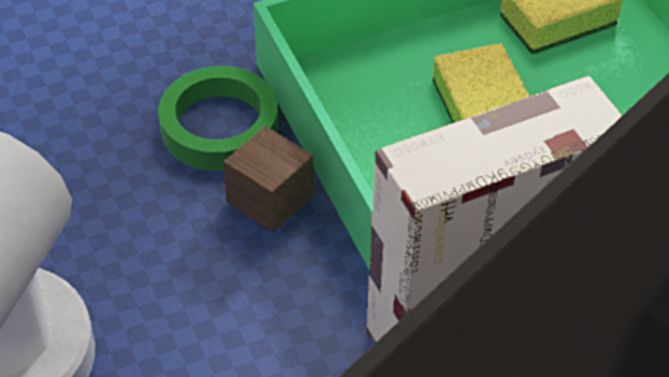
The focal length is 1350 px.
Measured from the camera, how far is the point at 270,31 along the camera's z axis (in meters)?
1.185

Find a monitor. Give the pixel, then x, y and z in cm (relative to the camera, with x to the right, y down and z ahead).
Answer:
(611, 321), at (14.3, 6.9, 70.3)

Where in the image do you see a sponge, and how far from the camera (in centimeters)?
(561, 6), 126.0 centimeters

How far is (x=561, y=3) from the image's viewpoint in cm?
126.2

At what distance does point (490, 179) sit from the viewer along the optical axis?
887 millimetres

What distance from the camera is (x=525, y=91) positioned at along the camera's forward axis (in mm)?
1197

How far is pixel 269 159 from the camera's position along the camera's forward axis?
111.7 centimetres

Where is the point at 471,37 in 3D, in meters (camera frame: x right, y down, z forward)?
(0.129, -0.142, 1.286)

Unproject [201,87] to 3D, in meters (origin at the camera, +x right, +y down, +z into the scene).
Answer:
(-0.120, -0.091, 1.223)

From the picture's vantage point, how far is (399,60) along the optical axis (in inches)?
49.79

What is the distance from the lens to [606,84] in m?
1.246

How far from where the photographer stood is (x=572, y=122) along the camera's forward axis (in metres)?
0.921

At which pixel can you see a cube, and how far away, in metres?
(269,178), 1.104 metres
